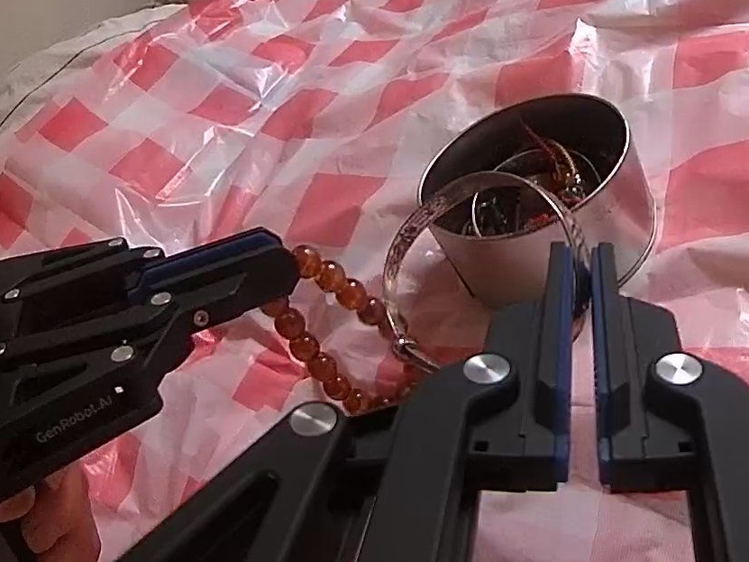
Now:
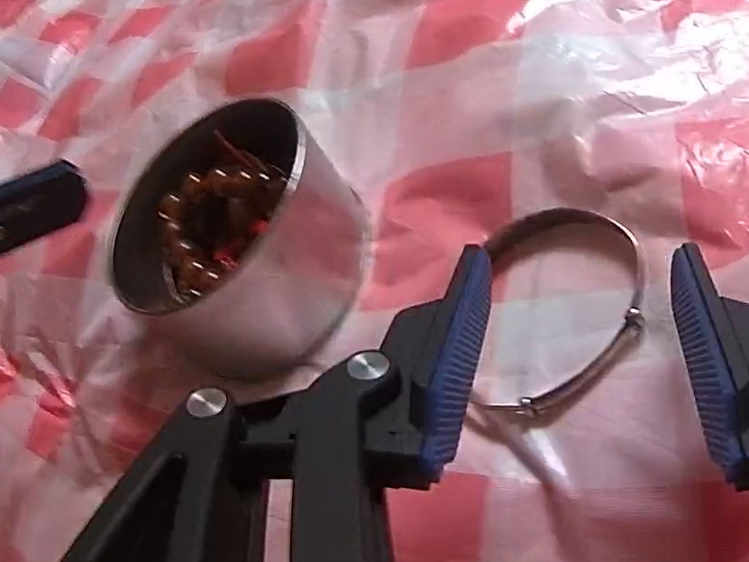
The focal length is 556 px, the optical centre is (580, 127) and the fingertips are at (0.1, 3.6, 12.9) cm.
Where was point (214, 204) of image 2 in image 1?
[513, 178]
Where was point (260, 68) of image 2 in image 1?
[532, 84]
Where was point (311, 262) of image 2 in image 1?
[627, 214]
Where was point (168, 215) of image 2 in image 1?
[469, 184]
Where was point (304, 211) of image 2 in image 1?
[626, 176]
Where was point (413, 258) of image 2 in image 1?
[699, 218]
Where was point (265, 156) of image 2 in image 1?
[569, 142]
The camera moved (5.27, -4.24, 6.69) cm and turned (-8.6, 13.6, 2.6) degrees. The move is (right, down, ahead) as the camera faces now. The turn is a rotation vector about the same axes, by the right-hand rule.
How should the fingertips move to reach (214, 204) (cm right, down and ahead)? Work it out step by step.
In image 1: (513, 178)
Lens distortion: too large to triangulate
Depth by eye ≈ 18.9 cm
Right of the camera ≈ -14.9 cm
Down from the camera ≈ 3.1 cm
From the fingertips = (right, down, depth) - fingertips = (-14.9, 3.1, 18.9) - (0.1, 3.6, 12.9) = (-15.0, -0.5, 6.0) cm
Is that point where the fingertips would close? no
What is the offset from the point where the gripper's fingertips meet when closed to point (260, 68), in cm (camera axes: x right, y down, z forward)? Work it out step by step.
In image 1: (532, 84)
Lens distortion: too large to triangulate
Depth by eye ≈ 25.1 cm
Right of the camera ≈ -16.5 cm
Down from the camera ≈ -3.0 cm
From the fingertips = (right, down, depth) - fingertips = (-16.5, -3.0, 25.1) - (0.1, 3.6, 12.9) = (-16.6, -6.6, 12.2) cm
Is that point where the fingertips would close? no
